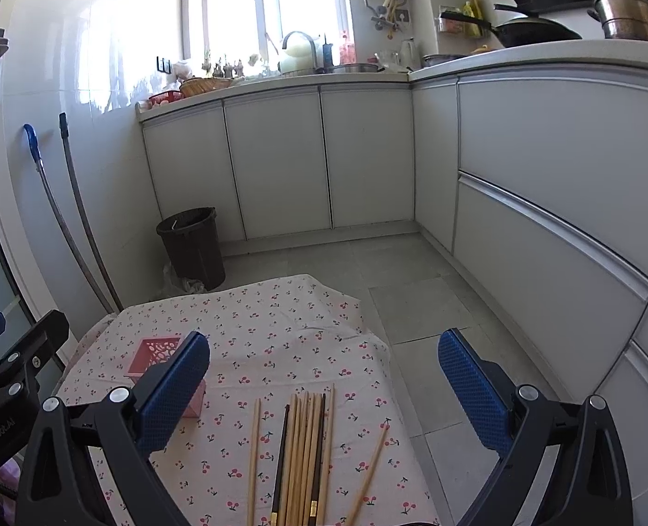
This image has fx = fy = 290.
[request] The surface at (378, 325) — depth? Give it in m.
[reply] 0.86
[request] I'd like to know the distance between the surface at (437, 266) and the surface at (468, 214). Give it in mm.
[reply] 324
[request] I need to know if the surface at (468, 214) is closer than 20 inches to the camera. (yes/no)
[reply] no
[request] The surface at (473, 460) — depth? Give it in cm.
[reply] 43
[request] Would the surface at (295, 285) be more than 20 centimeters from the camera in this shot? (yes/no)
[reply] yes
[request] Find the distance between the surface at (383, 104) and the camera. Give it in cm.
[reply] 106
